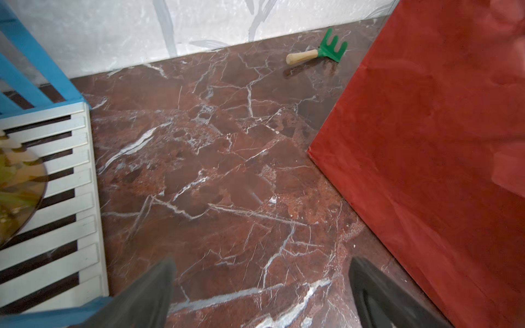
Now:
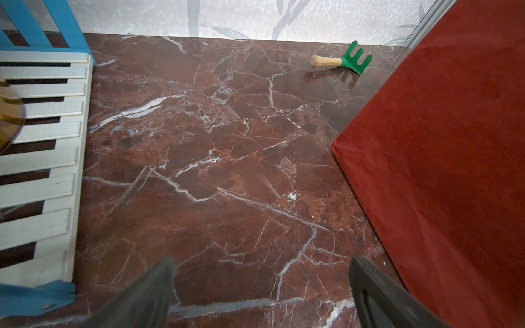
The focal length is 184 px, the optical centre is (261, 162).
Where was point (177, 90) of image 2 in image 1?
[165, 118]
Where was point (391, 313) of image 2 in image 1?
on the gripper
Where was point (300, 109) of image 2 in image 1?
[278, 113]
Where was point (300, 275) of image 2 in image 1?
[282, 266]
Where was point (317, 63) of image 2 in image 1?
[293, 61]
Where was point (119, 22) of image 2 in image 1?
[103, 58]
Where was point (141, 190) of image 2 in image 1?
[147, 217]
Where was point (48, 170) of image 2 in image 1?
[74, 215]
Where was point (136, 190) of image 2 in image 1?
[144, 217]
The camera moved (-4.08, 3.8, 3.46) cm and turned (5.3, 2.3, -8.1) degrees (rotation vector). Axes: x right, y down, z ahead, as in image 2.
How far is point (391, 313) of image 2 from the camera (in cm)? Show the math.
Match in image 1: it moves with the camera, so can't triangulate
Depth by eye ≈ 6.6 cm
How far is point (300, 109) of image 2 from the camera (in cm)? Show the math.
Match in image 1: (278, 113)
Lens distortion: small
Without the rotation = (278, 113) rotated by (-5.3, -2.3, 8.1) degrees = (276, 133)
Shift in x = 276 - 300 = -24 px
Pixels from centre = 276 - 261 = 15 px
Depth = (focal length * move right - pixels from centre * move ahead) / shift = (184 * (-4.08) - 15 * 3.46) / (-24) = (-750.72 - 51.9) / (-24) = -802.62 / (-24) = 33.4 cm
